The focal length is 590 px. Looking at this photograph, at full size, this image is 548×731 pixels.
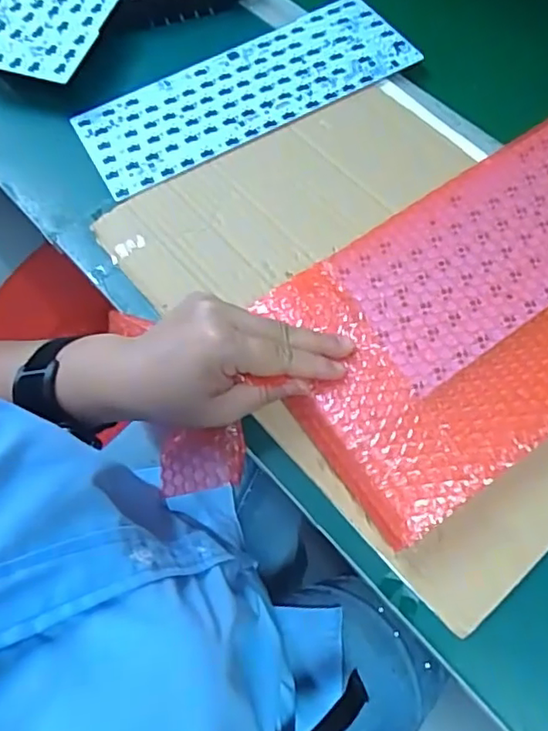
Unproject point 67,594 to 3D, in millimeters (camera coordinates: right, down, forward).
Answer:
(-84, 94, 247)

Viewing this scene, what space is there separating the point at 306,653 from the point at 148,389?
1.067ft

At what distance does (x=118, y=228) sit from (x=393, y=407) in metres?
0.279

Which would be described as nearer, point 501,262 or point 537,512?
point 537,512

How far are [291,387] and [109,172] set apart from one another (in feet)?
0.906

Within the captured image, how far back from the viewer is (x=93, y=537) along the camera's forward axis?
0.274 metres

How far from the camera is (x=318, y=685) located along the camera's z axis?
0.523 metres

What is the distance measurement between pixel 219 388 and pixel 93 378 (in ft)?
0.285

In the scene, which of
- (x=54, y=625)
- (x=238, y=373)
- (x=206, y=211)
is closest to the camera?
(x=54, y=625)

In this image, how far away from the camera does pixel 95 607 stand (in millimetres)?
252

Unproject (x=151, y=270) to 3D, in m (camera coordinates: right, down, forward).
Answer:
(-0.096, -0.076, 0.478)

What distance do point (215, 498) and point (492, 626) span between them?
0.346 metres

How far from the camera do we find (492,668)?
1.125 feet

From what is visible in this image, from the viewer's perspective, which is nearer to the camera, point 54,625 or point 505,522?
point 54,625

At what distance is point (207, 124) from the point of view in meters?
0.533

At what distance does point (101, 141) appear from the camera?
0.534m

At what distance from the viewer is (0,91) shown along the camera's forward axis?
23.34 inches

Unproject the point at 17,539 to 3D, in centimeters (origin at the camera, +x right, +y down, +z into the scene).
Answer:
(-10.5, 7.2, 25.1)

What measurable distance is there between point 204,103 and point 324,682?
53.2cm

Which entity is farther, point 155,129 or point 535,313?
point 155,129

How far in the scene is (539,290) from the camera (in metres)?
0.400

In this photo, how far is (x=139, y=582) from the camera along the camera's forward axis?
0.901 ft

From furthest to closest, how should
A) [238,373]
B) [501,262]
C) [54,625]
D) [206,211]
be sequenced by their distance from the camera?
[206,211] → [501,262] → [238,373] → [54,625]
